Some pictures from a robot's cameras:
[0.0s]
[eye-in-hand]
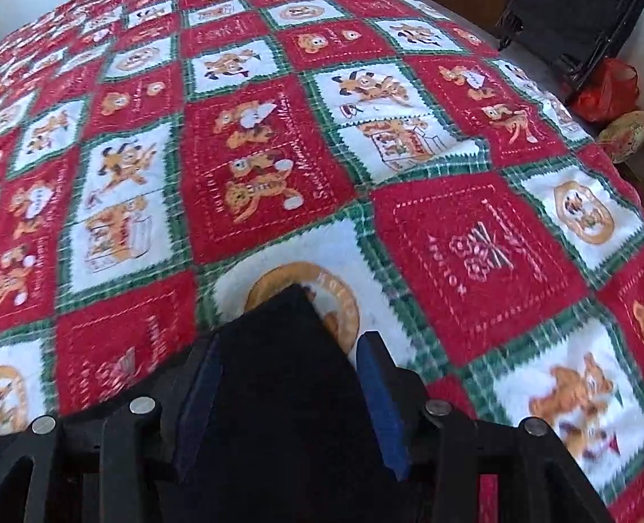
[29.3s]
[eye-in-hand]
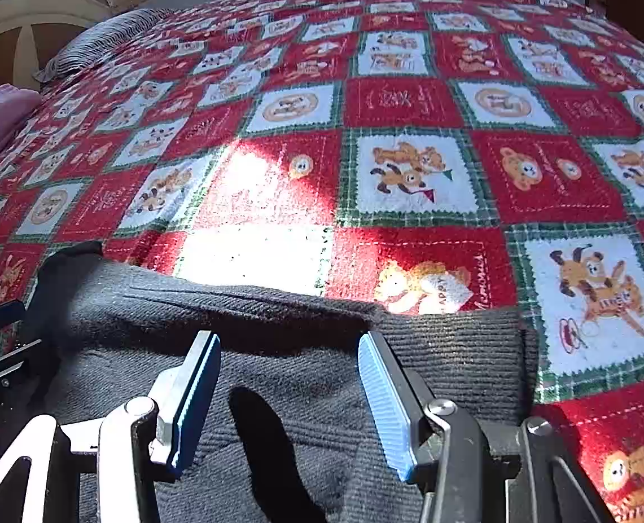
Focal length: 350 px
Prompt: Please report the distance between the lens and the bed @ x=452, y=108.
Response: I'd estimate 10.0 in.

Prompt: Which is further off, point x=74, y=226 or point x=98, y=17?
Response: Point x=98, y=17 is deeper.

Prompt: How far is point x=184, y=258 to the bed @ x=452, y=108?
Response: approx 9.3 in

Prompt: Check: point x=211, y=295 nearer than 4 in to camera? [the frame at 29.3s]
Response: nope

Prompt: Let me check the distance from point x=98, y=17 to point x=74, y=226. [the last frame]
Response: About 67.9 in apart.

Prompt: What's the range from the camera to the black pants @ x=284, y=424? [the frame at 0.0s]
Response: About 4.9 in from the camera.

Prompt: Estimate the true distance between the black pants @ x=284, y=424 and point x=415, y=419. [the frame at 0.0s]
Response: Around 2.6 in, point to point.

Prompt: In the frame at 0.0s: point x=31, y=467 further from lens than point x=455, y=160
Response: nope

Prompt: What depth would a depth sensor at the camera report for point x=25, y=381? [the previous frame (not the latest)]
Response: Approximately 5.5 in.

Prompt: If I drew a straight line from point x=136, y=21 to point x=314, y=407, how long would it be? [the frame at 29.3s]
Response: Roughly 62.3 in.

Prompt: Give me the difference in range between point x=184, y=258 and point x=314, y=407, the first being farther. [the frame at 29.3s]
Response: Point x=184, y=258 is farther by 3.2 in.

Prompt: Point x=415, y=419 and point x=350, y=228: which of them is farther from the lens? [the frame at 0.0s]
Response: Point x=350, y=228 sits farther back.

